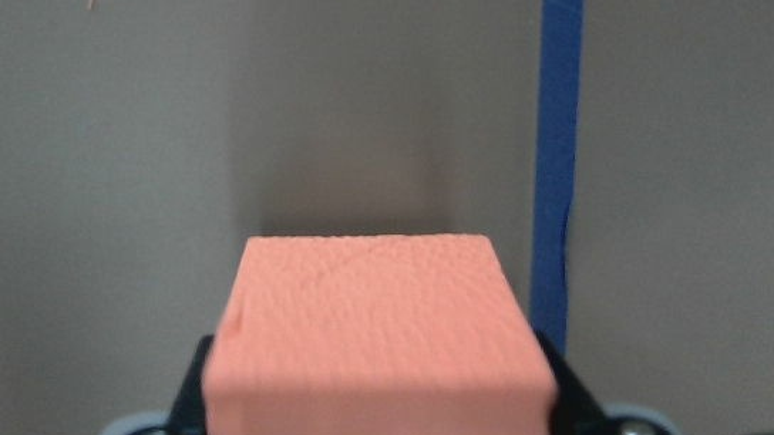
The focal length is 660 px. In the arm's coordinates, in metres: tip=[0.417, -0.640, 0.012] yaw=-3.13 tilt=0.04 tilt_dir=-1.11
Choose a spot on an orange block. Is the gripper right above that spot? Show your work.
Orange block: at (367, 351)
Where the gripper would land: (368, 344)
Offset right in the image: about -0.002 m
Offset up in the image: about 0.020 m
Image right, in the arm's axes = (cos(yaw), sin(yaw)) = (cos(-3.13), sin(-3.13)) = (-1.000, -0.012)
Image up, in the arm's axes = (-sin(yaw), cos(yaw)) = (0.012, -1.000)
Move = offset right * image right + offset up * image up = -0.002 * (-1.000, -0.012) + 0.020 * (0.012, -1.000) = (0.002, -0.020) m
New position = tip + move = (0.417, -0.640) + (0.002, -0.020) = (0.419, -0.660) m
Distance to move = sqrt(0.002^2 + (-0.020)^2) = 0.02010 m
Lined up (within 0.02 m)? 0.02010 >= 0.02, so no
